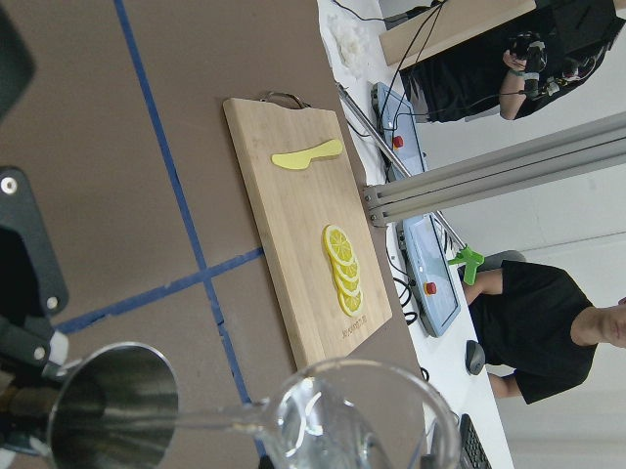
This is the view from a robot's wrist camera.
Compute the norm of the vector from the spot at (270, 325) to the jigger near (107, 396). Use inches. Around 12.5 in, point to point.
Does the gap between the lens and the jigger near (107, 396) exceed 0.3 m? no
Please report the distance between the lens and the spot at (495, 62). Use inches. Roughly 56.9 in from the viewpoint.
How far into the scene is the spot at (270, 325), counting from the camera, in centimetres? It's roughly 49.1 cm from the lens.
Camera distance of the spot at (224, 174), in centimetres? It's 48.3 cm away.
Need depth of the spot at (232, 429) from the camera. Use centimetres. Roughly 40.2 cm.
